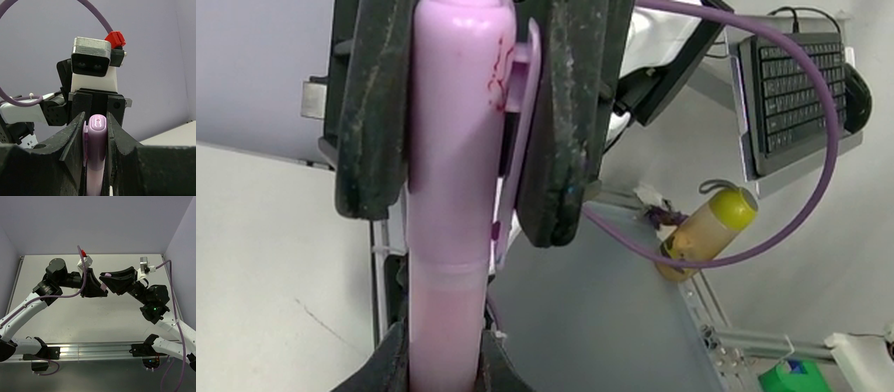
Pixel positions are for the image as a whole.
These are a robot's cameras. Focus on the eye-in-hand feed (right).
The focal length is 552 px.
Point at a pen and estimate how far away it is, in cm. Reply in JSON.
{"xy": [446, 312], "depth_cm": 10.3}
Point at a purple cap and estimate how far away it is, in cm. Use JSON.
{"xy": [463, 102], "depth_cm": 8.0}
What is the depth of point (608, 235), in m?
0.904
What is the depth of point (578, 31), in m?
0.082
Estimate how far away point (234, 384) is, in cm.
51.5
